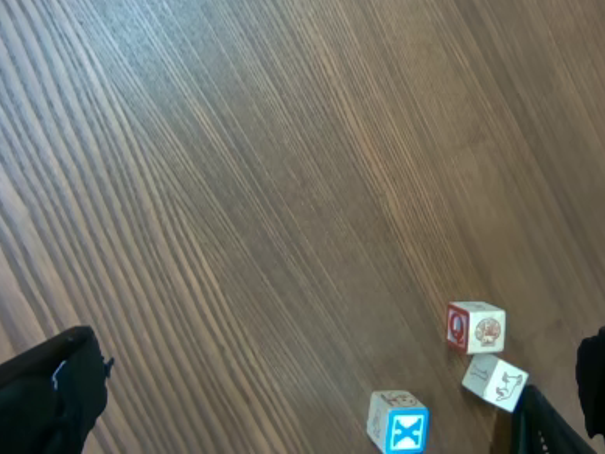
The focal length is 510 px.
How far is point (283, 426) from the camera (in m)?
0.33
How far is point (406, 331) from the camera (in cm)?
36.5
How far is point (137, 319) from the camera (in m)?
0.30
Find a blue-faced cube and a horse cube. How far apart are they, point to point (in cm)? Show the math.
Blue-faced cube: at (398, 422), depth ≈ 32.8 cm
Horse cube: at (495, 381), depth ≈ 35.5 cm
Offset across the image ≈ 7.2 cm
Depth offset = 35.5 − 32.8 = 2.7 cm
Distance = √(offset across the image² + depth offset²) = √(7.2² + 2.7²) = 7.7 cm
